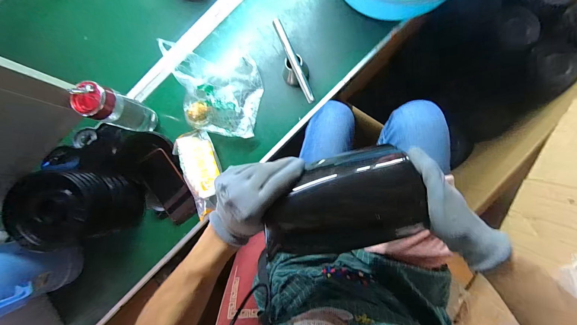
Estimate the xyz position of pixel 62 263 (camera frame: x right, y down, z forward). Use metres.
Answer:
(-0.497, 0.222, 0.552)

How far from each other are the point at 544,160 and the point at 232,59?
0.74m

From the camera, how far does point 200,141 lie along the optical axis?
594 mm

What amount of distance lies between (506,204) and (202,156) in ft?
2.28

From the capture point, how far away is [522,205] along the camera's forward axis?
0.54 metres

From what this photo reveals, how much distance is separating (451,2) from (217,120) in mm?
752

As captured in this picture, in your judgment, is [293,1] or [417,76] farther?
[417,76]

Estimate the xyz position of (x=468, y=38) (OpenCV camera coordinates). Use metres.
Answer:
(0.534, -0.368, 0.743)

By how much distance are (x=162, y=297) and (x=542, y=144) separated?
2.689 feet

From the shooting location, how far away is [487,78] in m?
0.74

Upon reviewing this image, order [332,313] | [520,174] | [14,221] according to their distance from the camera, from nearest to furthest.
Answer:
[332,313]
[14,221]
[520,174]

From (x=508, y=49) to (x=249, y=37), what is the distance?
0.70 metres

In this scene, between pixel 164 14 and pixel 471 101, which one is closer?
pixel 471 101

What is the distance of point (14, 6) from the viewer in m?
0.70

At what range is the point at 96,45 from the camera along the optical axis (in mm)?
828

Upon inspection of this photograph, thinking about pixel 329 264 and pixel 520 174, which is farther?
pixel 520 174

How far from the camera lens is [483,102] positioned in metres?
0.77

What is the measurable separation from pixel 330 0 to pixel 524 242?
26.56 inches

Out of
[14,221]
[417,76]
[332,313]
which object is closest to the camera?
[332,313]

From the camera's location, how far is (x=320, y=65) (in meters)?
0.62

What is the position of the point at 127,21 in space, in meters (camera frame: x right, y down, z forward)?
(-0.556, -0.485, 0.866)

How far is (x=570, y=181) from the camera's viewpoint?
498mm

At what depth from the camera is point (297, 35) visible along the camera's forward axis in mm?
610
